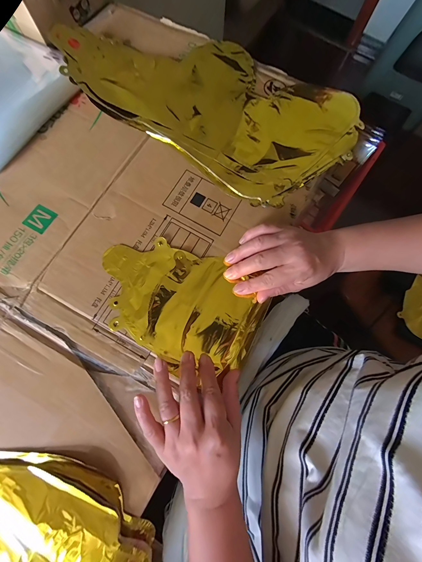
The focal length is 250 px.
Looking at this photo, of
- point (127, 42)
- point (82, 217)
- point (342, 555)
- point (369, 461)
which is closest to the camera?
point (342, 555)

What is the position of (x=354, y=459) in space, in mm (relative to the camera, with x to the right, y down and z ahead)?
(120, 150, 211)

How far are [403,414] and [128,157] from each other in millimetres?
424

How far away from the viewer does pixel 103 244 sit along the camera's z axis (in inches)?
12.66

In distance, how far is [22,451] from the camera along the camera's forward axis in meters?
0.26

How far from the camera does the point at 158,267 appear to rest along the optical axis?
318 millimetres

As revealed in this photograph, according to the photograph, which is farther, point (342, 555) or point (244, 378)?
point (244, 378)

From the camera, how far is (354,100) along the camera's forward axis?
40.9cm

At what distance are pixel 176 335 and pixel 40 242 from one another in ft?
0.70

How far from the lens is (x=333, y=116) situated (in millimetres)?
394

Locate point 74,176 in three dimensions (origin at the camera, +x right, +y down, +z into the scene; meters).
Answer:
(-0.189, -0.145, 0.348)

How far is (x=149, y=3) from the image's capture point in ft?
3.77

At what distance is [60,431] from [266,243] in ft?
1.00

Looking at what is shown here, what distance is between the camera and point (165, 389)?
0.26 m

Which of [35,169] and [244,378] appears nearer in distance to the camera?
[35,169]

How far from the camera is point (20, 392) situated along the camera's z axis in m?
0.28

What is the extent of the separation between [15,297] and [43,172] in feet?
0.59

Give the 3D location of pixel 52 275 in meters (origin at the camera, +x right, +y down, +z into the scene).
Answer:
(-0.197, -0.007, 0.311)

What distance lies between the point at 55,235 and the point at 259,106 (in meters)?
0.35

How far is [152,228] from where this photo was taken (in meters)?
0.33

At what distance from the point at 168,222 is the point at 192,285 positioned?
92 millimetres

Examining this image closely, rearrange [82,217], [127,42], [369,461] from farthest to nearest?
1. [127,42]
2. [82,217]
3. [369,461]

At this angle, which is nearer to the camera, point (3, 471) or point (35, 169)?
point (3, 471)
